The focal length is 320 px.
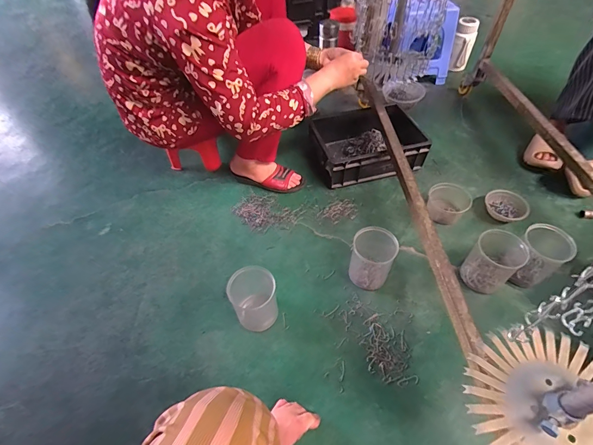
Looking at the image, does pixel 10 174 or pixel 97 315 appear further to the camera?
pixel 10 174

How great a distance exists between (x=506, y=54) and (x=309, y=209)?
1.428 metres

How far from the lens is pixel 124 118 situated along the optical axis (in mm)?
887

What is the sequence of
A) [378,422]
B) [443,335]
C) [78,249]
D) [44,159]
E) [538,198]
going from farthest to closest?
[44,159] → [538,198] → [78,249] → [443,335] → [378,422]

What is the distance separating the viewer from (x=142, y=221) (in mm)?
983

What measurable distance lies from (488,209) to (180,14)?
926mm

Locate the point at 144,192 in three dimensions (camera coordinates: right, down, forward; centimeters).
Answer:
(-49.5, -9.7, 106.1)

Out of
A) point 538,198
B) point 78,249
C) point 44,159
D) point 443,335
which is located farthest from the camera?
point 44,159

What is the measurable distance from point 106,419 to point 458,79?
1.750 m

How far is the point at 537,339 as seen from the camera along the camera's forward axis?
0.455 metres

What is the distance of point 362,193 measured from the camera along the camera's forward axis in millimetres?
1037

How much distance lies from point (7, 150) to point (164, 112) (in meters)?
0.739

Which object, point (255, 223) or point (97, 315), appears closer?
point (97, 315)

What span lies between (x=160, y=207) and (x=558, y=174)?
1.259 meters

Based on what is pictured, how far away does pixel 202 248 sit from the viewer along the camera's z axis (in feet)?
3.017

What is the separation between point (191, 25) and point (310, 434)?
0.821 metres

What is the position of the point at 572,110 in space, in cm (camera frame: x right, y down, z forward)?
(84.3, -34.2, 99.2)

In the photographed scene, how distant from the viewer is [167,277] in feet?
2.839

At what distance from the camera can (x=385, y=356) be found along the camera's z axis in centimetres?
72.6

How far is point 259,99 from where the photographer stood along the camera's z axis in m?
0.736

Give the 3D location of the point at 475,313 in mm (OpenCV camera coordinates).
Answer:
(458, 233, 831)

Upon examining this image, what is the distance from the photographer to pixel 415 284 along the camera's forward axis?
83.6 centimetres

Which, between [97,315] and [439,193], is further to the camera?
[439,193]
